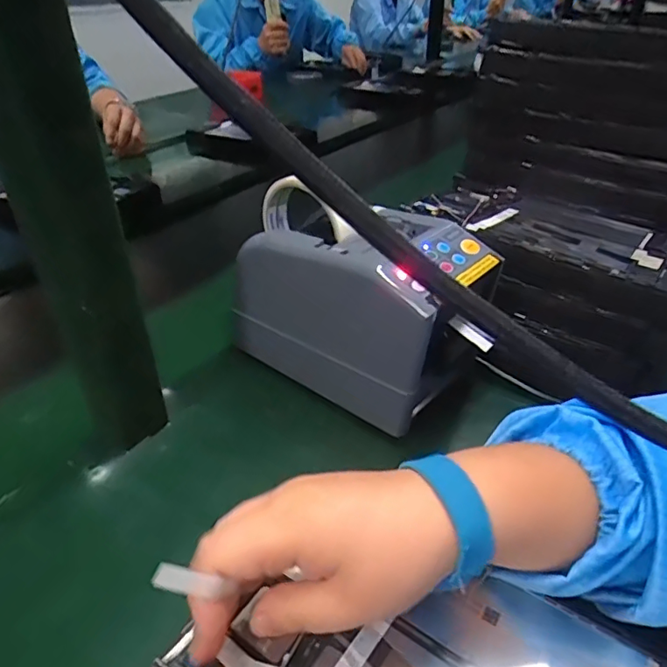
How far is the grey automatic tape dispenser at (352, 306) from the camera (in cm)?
42.2
